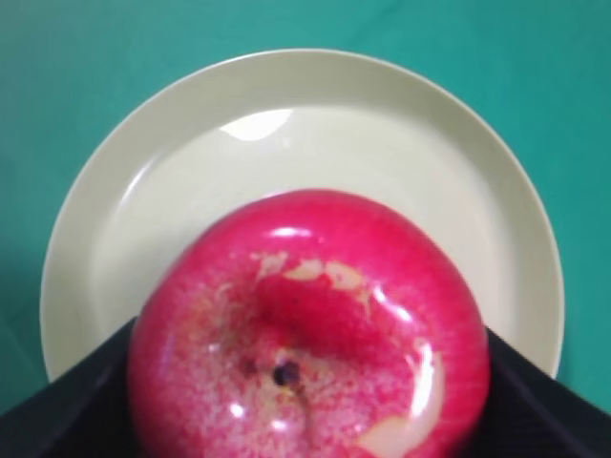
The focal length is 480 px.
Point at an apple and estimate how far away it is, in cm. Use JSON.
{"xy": [312, 329], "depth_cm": 8.3}
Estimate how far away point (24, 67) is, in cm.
23.3
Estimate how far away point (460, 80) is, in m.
0.212
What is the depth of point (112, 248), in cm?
19.2
